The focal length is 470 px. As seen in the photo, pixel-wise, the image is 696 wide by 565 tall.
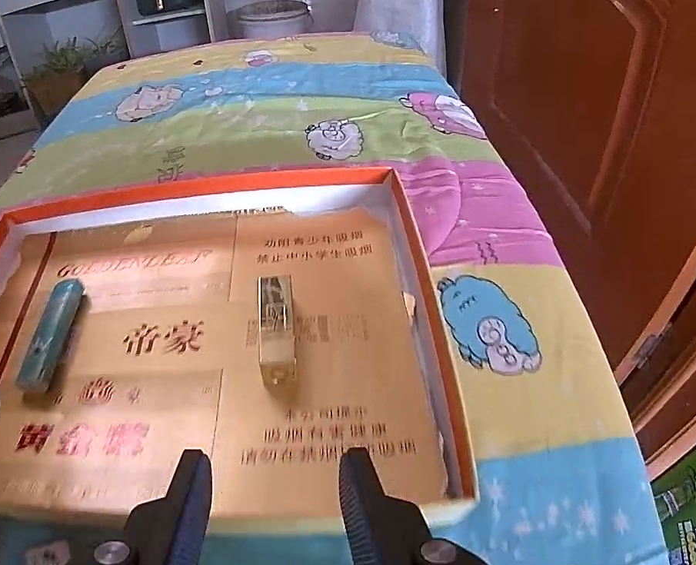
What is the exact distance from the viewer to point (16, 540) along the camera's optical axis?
0.533 ft

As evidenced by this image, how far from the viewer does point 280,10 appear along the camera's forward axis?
1657 mm

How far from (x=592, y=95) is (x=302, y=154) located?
0.53 metres

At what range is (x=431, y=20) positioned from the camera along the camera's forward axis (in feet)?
4.36

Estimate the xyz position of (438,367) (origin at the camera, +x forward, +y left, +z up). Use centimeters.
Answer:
(22.3, -4.4, -4.0)

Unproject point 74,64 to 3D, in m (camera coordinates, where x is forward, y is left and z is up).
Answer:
(1.523, 1.051, 0.927)

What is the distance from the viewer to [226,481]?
18.4cm

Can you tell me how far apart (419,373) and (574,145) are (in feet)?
2.17

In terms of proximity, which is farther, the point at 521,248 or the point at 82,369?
the point at 521,248

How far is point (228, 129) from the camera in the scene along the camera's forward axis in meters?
0.43

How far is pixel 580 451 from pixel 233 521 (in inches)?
6.89

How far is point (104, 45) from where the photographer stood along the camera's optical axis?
1.56 m

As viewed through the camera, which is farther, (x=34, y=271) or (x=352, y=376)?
(x=34, y=271)

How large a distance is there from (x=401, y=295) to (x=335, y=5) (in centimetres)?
202.5

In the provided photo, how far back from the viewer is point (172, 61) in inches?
23.79

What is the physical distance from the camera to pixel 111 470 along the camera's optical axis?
18.5cm

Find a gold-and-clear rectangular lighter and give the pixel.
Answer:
[277,342]

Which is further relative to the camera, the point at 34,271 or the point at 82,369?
the point at 34,271
